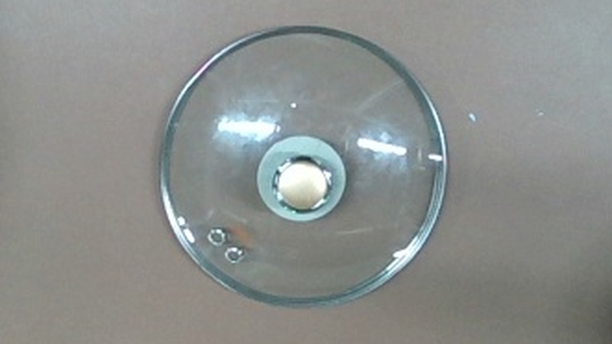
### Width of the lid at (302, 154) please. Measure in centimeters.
About 24.0 cm.

